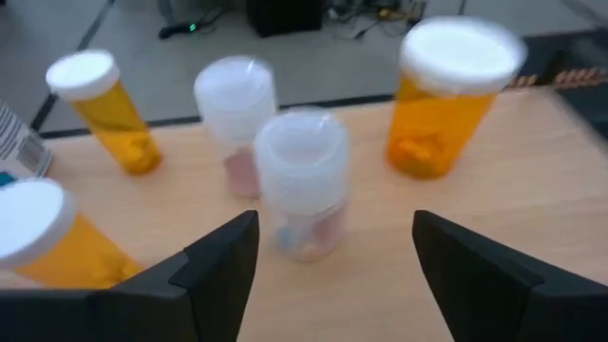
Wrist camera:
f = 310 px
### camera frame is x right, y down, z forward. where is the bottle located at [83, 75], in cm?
[-9.0, -4.0, 12.2]

